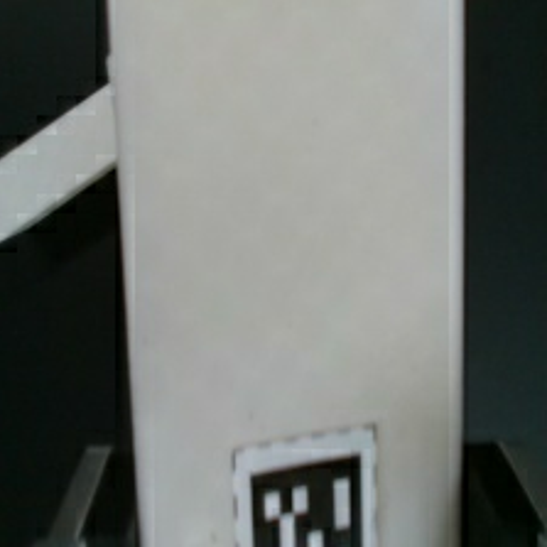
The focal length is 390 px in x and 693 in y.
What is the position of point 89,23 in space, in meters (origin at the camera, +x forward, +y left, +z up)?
(0.214, 0.101, 0.077)

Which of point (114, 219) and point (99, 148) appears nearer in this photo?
point (99, 148)

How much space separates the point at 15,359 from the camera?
9.10 inches

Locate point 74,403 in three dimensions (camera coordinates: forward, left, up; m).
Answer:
(0.237, 0.120, -0.044)

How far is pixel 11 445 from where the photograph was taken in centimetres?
23.7

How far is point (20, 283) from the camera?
0.227 meters

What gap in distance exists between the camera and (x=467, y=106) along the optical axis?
23.4 centimetres

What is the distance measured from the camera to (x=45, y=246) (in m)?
0.225

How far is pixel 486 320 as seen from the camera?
251mm

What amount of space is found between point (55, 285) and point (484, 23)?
0.268m

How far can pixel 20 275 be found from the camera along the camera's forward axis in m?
0.226

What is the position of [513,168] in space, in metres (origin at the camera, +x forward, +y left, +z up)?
(0.241, -0.150, 0.037)

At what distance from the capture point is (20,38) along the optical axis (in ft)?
0.695

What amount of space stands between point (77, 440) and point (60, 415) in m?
0.013

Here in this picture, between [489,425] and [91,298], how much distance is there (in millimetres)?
258

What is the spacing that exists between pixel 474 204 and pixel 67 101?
243mm

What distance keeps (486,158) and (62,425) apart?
0.905ft

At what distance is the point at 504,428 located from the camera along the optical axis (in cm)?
26.0

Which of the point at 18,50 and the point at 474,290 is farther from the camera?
the point at 474,290

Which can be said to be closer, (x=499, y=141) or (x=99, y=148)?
(x=99, y=148)
